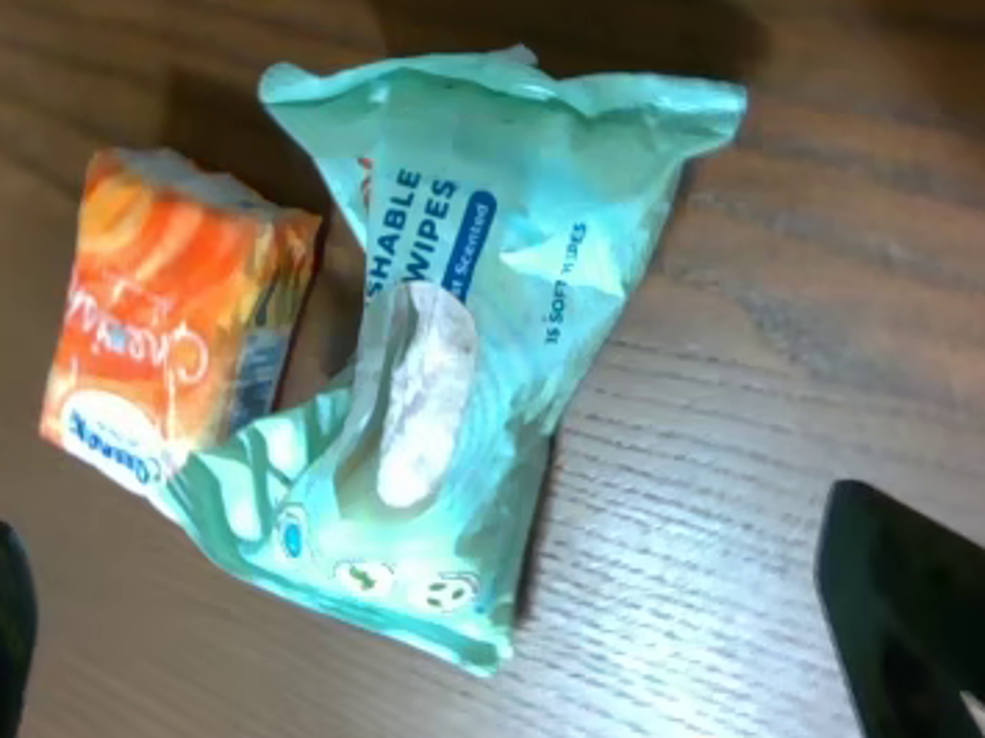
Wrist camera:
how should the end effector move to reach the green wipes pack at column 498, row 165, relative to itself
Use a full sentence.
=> My fingers reach the green wipes pack once I move 0.016 m to the right, 0.023 m up and 0.070 m forward.
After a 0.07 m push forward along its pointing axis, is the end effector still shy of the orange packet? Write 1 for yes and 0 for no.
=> 1
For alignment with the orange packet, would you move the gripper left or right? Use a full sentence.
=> Relative to the end effector, the orange packet falls on the left.
